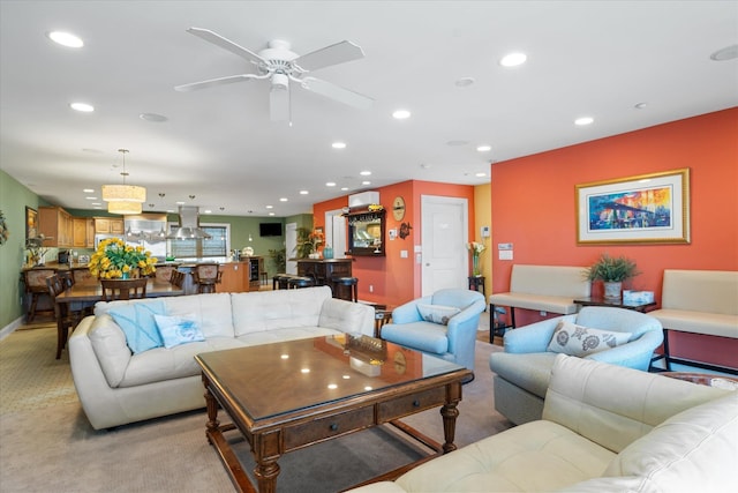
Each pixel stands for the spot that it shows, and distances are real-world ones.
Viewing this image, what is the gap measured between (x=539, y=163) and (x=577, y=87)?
7.09ft

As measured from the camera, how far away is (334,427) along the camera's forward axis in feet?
5.69

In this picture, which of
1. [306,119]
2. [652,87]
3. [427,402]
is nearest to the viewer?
[427,402]

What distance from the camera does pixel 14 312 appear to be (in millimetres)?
6285

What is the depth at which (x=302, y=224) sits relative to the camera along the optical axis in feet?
43.5

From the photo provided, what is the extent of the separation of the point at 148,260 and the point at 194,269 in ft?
9.30

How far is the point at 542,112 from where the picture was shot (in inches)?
140

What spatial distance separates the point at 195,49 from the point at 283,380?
6.60 ft

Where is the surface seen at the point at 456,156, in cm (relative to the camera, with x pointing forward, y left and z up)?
(524, -117, 121)

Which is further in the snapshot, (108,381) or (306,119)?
(306,119)

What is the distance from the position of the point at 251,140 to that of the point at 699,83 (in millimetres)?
4105

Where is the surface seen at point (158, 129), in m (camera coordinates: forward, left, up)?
(3.96, 2.14, 1.19)

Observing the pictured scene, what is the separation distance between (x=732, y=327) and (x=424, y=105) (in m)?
3.02

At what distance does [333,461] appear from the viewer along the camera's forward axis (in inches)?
89.4

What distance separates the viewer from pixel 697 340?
3.74m

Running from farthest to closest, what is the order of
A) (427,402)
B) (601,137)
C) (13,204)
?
(13,204), (601,137), (427,402)

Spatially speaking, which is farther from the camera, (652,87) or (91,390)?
(652,87)

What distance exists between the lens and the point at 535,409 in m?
2.37

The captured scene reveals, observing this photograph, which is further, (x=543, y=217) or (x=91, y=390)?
(x=543, y=217)

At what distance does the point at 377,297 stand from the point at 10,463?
6.11 meters

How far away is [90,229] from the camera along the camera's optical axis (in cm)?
1090

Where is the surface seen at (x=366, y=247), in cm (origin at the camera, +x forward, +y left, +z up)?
(812, 6, -2)

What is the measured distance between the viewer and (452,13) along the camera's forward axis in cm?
204
